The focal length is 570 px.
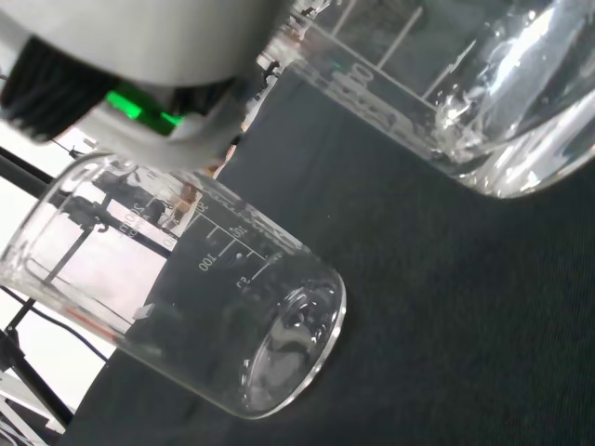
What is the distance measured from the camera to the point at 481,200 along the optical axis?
6.71 inches

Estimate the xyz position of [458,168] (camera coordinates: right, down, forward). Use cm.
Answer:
(3.8, -1.3, 13.6)

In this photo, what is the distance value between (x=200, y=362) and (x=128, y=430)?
146 millimetres

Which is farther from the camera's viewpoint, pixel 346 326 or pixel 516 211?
pixel 346 326

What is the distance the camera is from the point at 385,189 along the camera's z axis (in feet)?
0.757

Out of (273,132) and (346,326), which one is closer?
(346,326)

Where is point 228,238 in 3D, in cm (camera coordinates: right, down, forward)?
(-2.3, 0.5, 18.0)

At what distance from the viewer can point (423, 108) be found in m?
0.128

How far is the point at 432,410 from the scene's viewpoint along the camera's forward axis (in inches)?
5.20

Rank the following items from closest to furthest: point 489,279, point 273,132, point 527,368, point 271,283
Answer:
point 527,368
point 489,279
point 271,283
point 273,132

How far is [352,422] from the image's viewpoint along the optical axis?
0.153m

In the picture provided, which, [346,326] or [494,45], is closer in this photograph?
[494,45]

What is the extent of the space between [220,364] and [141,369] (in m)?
0.193

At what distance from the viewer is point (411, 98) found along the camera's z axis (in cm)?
12.8

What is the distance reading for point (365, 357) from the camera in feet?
0.548

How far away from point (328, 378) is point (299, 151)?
0.228m

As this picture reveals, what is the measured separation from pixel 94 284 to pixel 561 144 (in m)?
0.127

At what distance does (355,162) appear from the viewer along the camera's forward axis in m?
0.280

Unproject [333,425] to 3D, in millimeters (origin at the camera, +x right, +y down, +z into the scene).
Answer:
(9, 56, 159)

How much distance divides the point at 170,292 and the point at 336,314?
0.055 meters

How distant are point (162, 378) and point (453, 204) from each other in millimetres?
199

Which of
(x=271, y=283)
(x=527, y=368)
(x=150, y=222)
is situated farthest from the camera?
(x=271, y=283)

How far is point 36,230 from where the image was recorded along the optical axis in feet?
0.500
